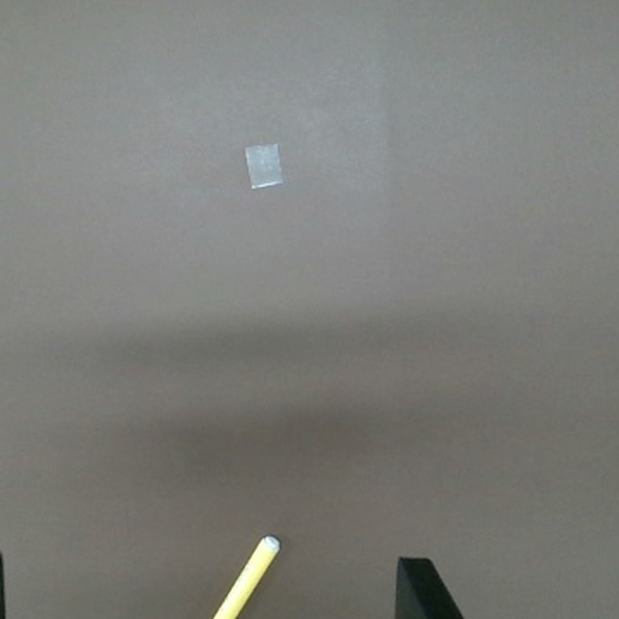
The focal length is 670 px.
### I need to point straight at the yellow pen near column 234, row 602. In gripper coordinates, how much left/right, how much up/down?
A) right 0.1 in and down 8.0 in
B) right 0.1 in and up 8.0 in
A

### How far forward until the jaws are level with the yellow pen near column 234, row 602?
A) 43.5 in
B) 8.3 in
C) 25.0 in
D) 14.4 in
D

